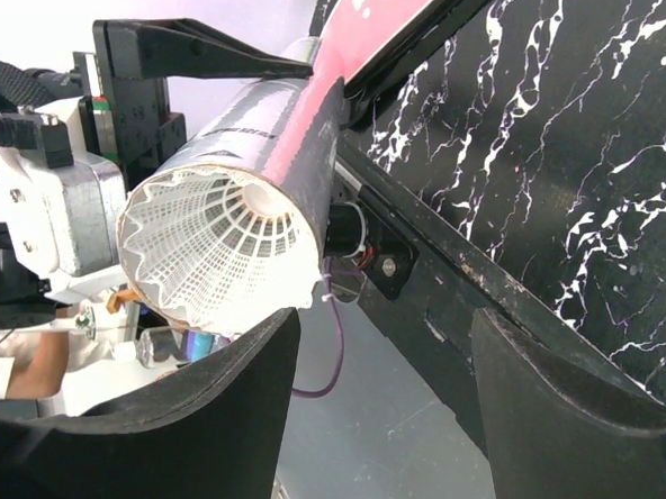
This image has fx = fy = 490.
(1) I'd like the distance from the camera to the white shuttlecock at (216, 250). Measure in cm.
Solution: 19
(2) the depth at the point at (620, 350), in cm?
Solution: 33
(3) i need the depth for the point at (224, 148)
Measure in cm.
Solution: 17
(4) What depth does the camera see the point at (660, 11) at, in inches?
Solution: 12
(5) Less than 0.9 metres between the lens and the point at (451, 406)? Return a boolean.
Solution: true
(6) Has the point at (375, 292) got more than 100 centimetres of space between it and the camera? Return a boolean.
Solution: false
